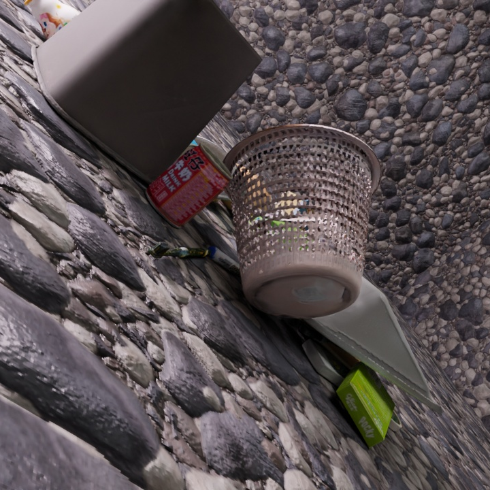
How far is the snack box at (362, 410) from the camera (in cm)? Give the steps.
Endpoints: (348, 374), (385, 436)
True size ≈ 10.1 cm
Size in pixels = √((385 − 348)² + (436 − 374)²) = 72 px
Focal length ≈ 620 px
Depth = focal length × true size ÷ size in pixels = 620 × 10.1 ÷ 72 = 87.0 cm
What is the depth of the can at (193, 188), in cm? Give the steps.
Endpoints: (159, 213), (223, 152)
True size ≈ 11.1 cm
Size in pixels = √((223 − 159)² + (213 − 152)²) = 88 px
Depth = focal length × true size ÷ size in pixels = 620 × 11.1 ÷ 88 = 78.2 cm
